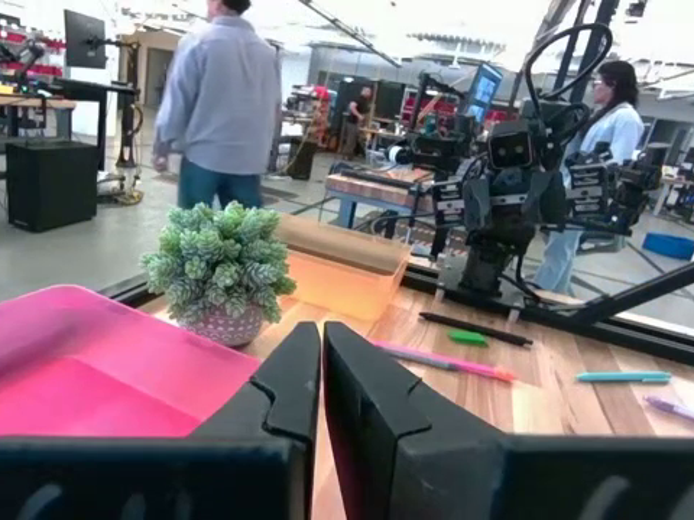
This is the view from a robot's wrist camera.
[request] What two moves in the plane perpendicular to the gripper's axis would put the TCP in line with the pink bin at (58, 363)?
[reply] Left: 21.2 cm and down: 16.9 cm
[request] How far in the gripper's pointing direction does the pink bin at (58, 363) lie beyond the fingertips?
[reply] 26.2 cm
